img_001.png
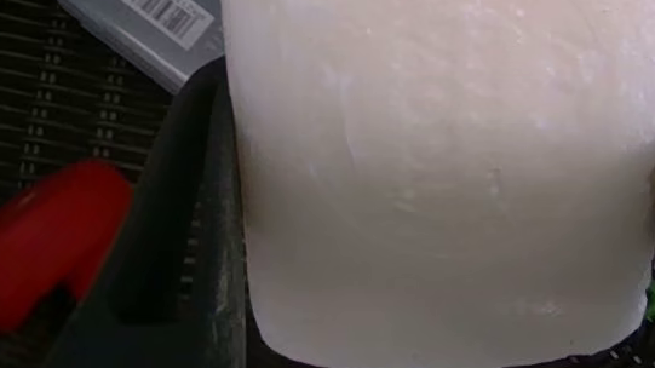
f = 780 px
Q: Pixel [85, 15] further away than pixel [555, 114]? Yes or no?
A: Yes
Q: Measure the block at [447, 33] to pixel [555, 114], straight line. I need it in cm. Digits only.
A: 1.7
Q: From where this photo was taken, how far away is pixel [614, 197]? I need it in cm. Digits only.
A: 9.8
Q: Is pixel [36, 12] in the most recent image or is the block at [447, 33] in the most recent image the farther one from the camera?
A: pixel [36, 12] in the most recent image
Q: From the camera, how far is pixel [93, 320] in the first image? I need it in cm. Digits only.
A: 7.8
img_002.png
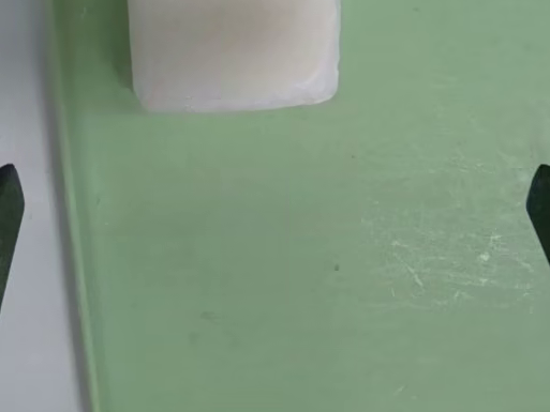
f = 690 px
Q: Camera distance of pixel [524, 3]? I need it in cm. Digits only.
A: 23.2
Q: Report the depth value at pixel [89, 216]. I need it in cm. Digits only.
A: 22.9
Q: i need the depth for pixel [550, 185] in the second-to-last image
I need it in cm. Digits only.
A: 9.8
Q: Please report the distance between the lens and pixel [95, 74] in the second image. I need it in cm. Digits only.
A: 21.6
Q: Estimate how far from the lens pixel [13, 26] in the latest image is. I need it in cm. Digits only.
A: 21.0
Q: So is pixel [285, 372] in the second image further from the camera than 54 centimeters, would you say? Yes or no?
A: No
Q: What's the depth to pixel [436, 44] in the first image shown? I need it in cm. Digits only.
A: 9.3
